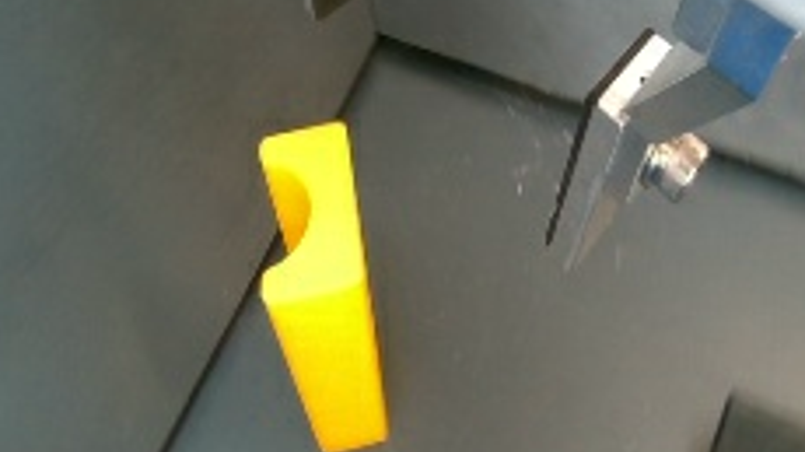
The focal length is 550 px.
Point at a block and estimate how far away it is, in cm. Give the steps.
Pixel: (320, 303)
Opposite edges: (263, 298), (364, 284)
Apparent span = √((364 − 263)² + (298 − 284)²) = 102 px
True span ≈ 2.8 cm
Depth = focal length × true span ÷ apparent span = 550 × 2.8 ÷ 102 = 15.1 cm
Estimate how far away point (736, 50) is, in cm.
8.7
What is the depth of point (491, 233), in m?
0.28
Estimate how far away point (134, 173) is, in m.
0.23
